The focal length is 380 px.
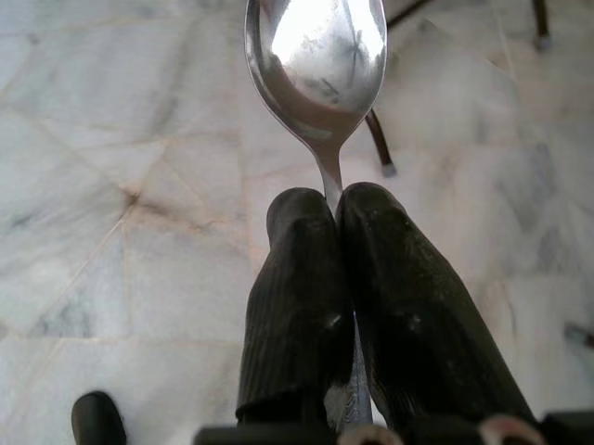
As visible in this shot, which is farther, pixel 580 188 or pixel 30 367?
pixel 580 188

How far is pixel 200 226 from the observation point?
723 millimetres

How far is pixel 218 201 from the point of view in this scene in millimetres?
738

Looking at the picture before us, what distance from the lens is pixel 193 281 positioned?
696mm

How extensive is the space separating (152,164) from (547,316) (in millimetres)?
871

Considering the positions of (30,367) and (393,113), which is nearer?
(30,367)

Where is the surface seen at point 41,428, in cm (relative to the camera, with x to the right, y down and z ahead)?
(-42.7, 35.4, 62.9)

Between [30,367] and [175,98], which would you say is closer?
[30,367]

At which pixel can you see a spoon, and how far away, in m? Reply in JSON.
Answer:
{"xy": [316, 56], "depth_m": 0.105}

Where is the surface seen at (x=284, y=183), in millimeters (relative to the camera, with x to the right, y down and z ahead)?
(-22, -70, 750)

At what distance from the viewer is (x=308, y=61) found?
105 millimetres

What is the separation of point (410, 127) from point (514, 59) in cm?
30.6

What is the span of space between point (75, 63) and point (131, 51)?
0.415 feet

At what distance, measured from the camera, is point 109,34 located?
33.76 inches

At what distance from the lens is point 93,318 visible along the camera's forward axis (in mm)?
676

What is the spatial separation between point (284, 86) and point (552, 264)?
2.929ft

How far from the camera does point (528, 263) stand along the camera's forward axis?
0.790 meters

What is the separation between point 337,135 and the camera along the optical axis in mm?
109
